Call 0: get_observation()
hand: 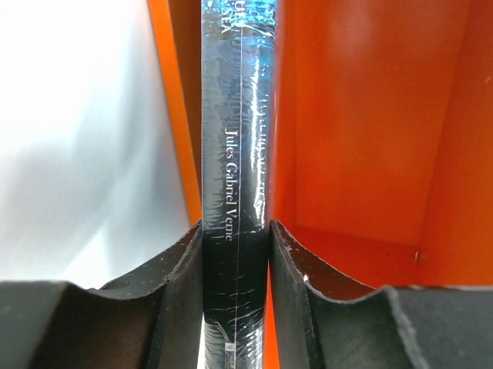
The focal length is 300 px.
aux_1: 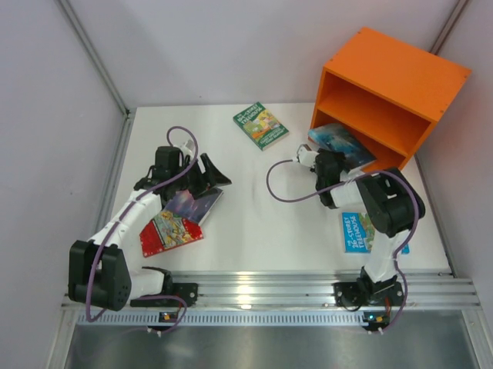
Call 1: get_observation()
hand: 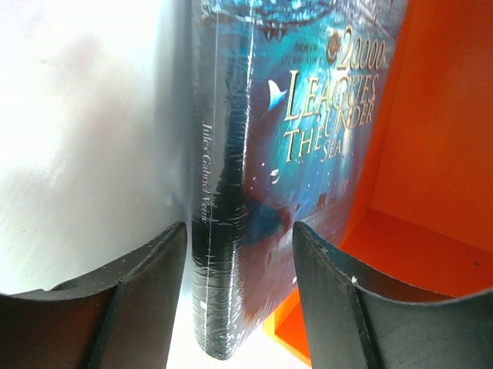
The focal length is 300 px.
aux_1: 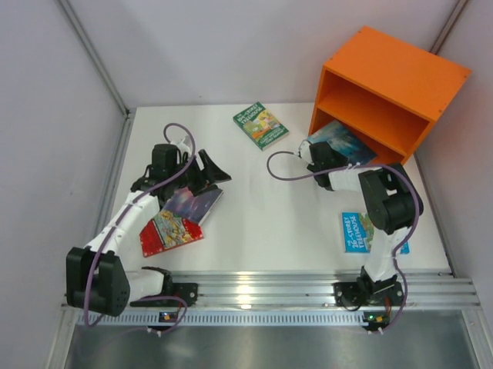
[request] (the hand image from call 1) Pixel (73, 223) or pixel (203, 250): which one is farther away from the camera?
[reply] pixel (203, 250)
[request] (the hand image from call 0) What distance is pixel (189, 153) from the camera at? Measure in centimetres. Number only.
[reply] 19.1
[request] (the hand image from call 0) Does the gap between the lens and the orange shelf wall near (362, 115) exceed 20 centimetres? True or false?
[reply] true
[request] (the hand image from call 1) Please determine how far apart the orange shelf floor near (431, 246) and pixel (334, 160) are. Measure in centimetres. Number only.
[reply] 23.7
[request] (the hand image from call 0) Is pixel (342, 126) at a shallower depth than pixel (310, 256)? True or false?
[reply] false
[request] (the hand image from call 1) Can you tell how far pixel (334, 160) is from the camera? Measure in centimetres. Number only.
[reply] 19.3
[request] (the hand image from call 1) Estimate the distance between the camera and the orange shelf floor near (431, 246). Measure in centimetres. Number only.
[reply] 34.7
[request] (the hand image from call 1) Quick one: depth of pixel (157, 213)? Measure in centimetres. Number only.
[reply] 13.7
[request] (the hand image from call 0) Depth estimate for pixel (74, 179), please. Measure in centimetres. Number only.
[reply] 13.0
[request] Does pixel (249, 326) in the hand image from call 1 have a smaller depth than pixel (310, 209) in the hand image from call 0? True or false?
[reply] true
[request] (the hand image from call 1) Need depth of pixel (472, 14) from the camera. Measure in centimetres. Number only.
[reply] 25.1
